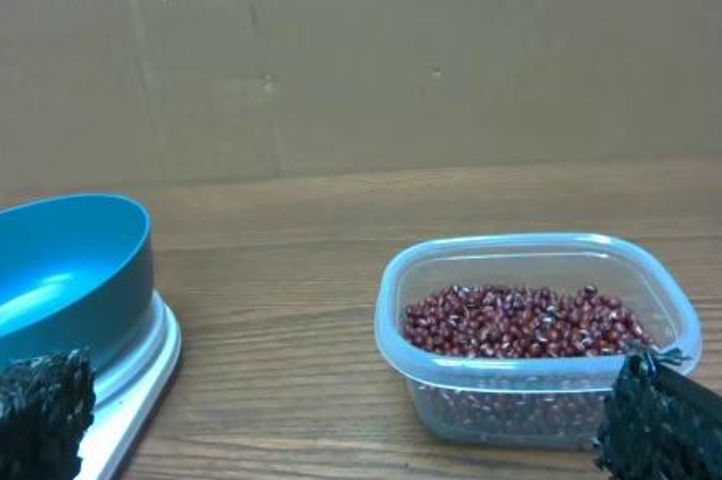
<question>In standard image coordinates, is the x value of the white scale seen at (134, 376) less than half the image width?</question>
<answer>yes</answer>
<question>For a grab at the centre of this view, which way should the robot correct to get the blue bowl seen at (24, 287), right or left?</question>
<answer>left</answer>
